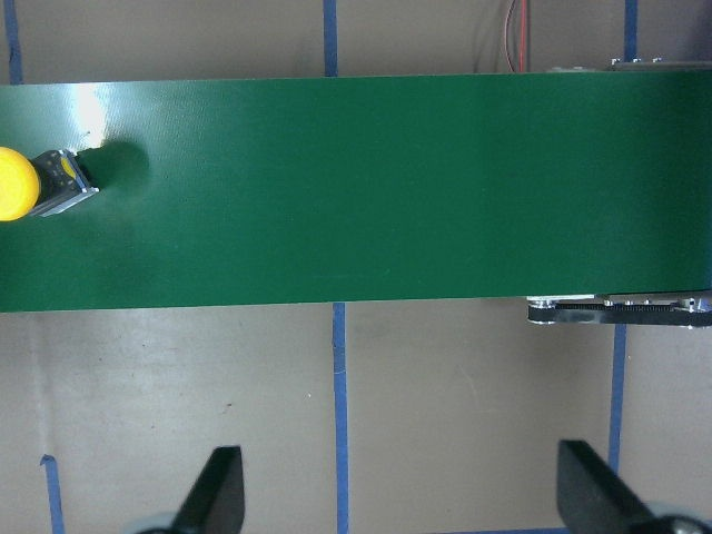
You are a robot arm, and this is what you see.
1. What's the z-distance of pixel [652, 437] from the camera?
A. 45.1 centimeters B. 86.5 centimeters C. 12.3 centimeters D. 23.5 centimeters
A
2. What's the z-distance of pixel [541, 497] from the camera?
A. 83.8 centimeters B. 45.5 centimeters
B
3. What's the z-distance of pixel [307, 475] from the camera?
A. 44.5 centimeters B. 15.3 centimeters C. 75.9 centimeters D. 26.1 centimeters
A
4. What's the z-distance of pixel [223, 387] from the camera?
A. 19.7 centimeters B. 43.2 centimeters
B
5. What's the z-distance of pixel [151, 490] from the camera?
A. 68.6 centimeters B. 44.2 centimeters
B
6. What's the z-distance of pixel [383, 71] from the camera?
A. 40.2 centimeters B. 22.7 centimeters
A
